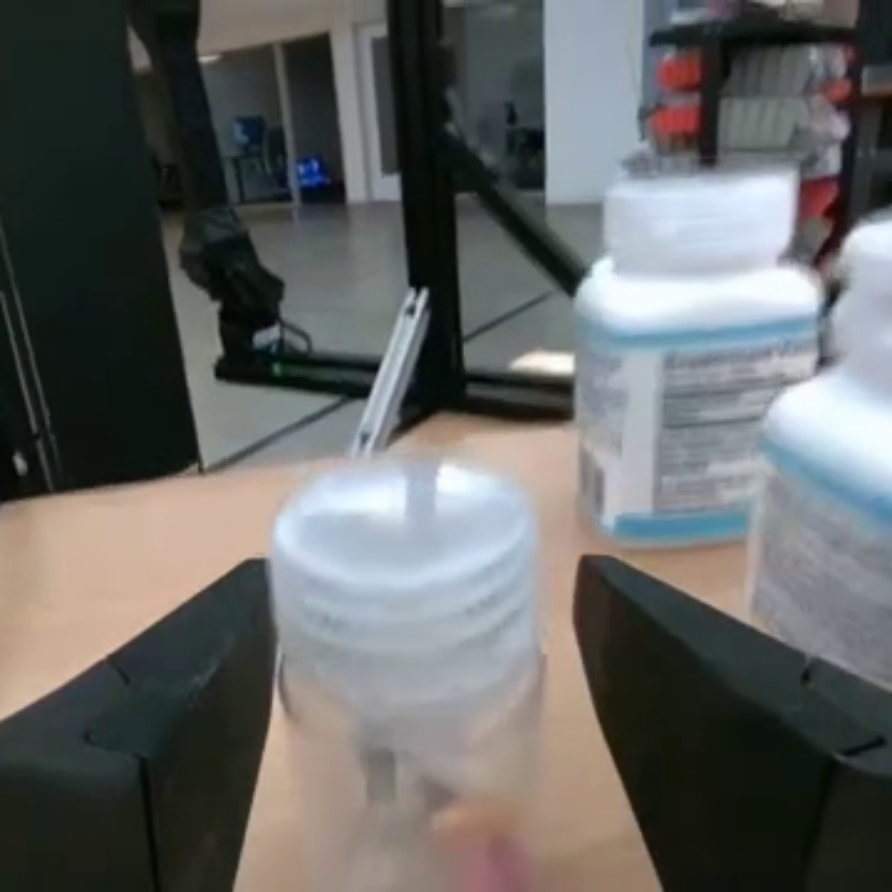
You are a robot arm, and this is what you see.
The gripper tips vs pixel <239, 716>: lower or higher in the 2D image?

higher

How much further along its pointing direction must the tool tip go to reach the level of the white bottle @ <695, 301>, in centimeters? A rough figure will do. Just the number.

7

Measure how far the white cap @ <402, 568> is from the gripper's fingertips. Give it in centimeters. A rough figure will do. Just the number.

2

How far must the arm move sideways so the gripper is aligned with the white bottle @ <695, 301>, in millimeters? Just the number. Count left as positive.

-62

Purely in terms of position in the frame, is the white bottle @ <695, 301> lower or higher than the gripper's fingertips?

higher

